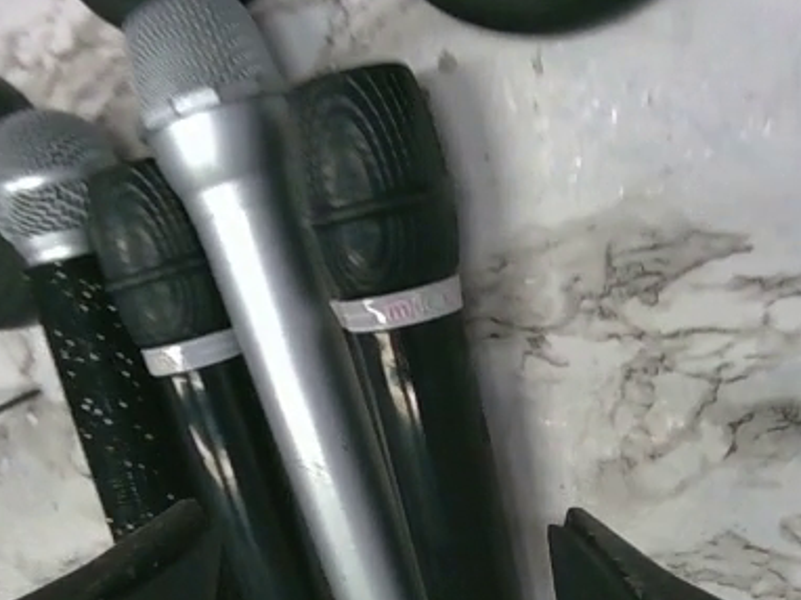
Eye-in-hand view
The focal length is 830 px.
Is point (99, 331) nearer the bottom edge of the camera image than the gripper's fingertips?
no
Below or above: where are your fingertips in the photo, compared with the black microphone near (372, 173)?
below
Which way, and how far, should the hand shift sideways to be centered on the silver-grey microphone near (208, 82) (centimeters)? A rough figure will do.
left by 5
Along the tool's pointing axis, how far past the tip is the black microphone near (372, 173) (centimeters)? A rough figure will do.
11
